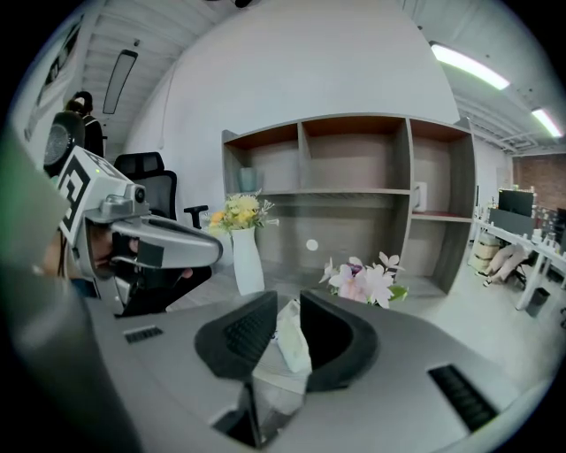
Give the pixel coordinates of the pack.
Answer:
(292, 341)

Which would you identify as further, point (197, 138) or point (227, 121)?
point (197, 138)

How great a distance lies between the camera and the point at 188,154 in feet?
2.31

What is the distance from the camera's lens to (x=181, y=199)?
2.716 ft

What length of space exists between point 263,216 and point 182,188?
0.82m

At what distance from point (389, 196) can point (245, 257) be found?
1.666ft

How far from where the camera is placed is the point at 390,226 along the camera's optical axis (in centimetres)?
40.4

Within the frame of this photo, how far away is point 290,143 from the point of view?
0.48m

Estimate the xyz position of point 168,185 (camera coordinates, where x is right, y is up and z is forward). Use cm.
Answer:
(-83.0, 28.0, 73.9)

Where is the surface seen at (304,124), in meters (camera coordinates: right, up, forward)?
(0.053, 0.300, 0.342)

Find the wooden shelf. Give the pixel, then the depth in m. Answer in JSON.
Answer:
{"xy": [354, 190], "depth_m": 0.327}

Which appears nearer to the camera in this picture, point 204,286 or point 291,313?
point 291,313

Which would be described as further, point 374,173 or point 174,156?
point 174,156

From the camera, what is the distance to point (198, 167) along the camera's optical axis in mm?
692

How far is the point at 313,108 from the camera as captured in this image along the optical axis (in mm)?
412

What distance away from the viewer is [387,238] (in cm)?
41.6

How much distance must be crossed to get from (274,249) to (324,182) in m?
0.36

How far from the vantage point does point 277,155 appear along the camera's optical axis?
50.7cm

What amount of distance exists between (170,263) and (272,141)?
1.728ft
